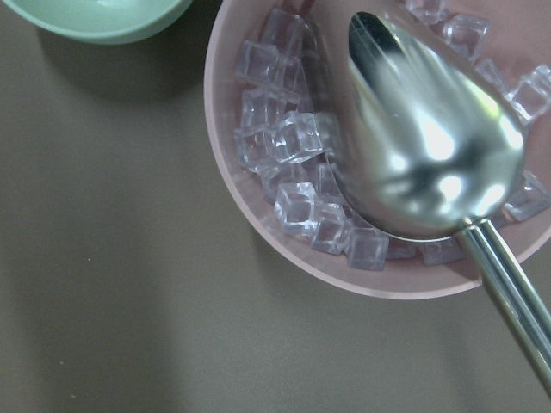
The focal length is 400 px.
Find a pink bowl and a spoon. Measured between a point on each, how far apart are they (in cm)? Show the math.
Pink bowl: at (519, 32), depth ≈ 23.5 cm
Spoon: at (425, 157), depth ≈ 19.0 cm
Difference across the image ≈ 10.8 cm
Depth difference = 23.5 - 19.0 = 4.5 cm
Distance = √(difference across the image² + depth difference²) = √(10.8² + 4.5²) = 11.7 cm
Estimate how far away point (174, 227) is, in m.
0.285
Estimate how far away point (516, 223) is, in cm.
22.1
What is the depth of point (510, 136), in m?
0.187
